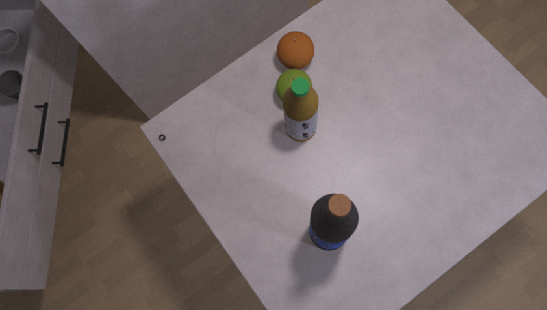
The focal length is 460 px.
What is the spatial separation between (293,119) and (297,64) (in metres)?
0.167

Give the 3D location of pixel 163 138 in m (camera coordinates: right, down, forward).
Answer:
(-0.232, -0.034, 0.968)

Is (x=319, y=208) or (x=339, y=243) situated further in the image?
(x=339, y=243)

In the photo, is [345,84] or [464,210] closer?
[464,210]

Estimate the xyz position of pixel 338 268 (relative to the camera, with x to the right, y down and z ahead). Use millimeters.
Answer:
(124, 216, 879)

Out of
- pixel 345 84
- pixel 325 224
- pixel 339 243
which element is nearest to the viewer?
pixel 325 224

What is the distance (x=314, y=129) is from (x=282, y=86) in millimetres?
109

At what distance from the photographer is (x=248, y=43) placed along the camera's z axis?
1684mm

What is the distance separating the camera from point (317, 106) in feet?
2.685

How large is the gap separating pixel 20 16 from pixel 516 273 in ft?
5.817

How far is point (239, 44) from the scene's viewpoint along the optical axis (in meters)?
1.651

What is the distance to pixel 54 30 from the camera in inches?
54.12

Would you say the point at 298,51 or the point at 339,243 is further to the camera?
the point at 298,51

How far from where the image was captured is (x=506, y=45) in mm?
1714

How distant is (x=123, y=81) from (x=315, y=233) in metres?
0.913

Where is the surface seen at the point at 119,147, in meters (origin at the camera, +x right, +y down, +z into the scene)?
(-0.569, -0.029, 1.702)

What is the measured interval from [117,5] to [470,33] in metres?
0.831

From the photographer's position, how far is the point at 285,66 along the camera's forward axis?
0.970m

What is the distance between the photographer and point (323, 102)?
97.5 cm

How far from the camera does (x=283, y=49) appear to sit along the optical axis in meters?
0.942

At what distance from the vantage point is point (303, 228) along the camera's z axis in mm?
904

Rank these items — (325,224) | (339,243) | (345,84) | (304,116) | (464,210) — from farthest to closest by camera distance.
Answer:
1. (345,84)
2. (464,210)
3. (304,116)
4. (339,243)
5. (325,224)

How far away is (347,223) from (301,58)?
1.308 feet
